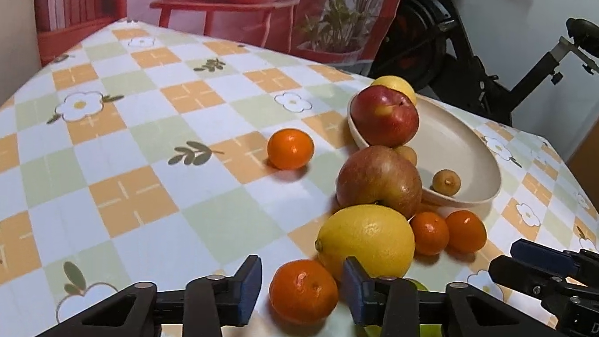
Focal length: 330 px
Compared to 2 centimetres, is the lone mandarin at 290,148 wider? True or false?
true
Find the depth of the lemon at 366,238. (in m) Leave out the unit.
0.19
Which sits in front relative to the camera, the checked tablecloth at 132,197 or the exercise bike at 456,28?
checked tablecloth
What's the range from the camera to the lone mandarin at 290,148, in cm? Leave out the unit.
27
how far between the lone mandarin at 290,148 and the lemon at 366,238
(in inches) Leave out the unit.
4
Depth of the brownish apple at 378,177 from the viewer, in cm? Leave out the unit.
23
